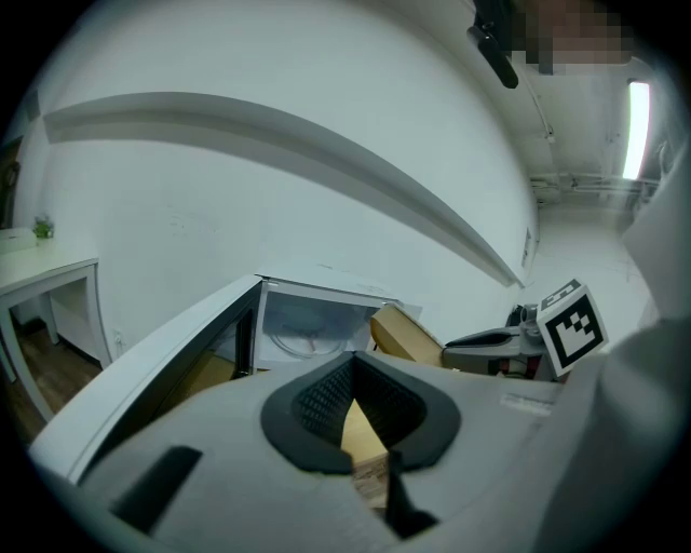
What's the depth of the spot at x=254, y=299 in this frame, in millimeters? 253 mm
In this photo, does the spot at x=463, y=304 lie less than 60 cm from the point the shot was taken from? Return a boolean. False
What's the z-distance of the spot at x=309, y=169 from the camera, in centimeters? 63.4 cm
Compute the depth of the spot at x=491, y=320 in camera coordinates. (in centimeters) 170.9 cm
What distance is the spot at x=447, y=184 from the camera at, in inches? 29.4 in
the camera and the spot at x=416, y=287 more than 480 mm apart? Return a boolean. True
